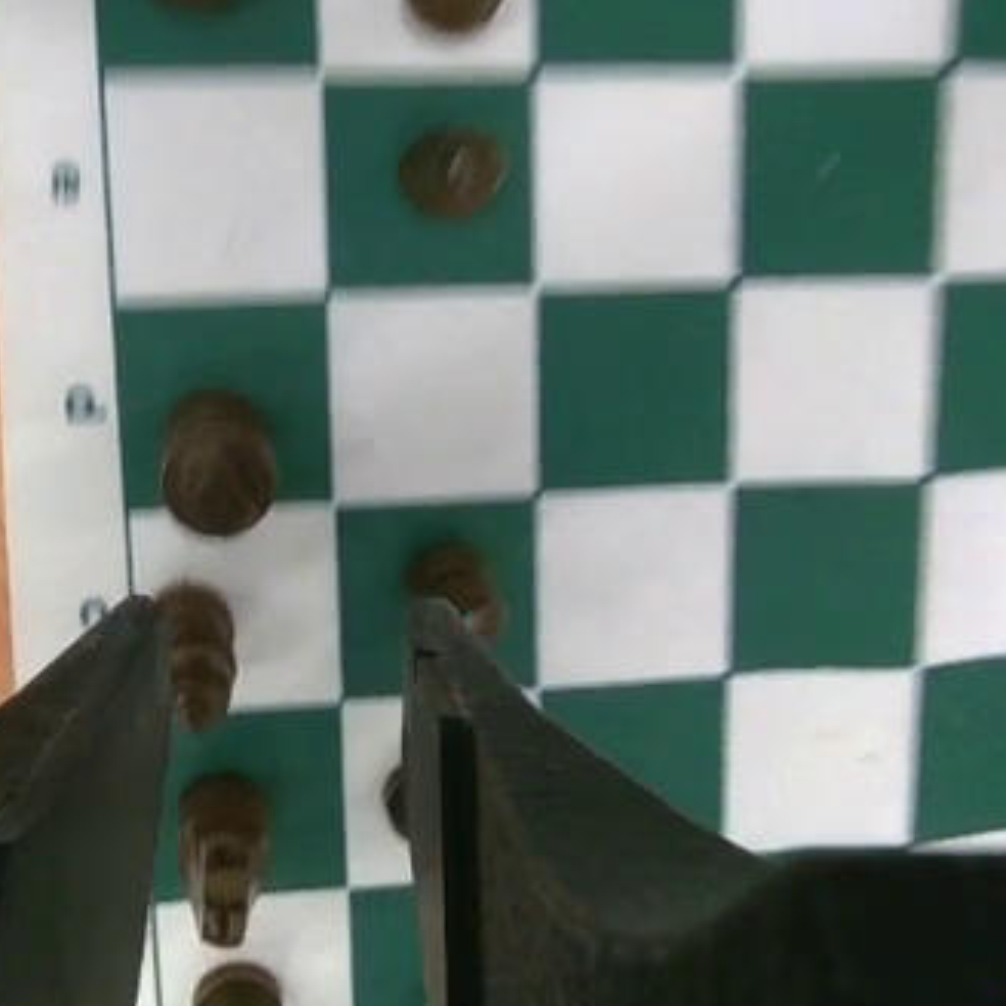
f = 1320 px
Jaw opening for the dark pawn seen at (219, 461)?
18 millimetres
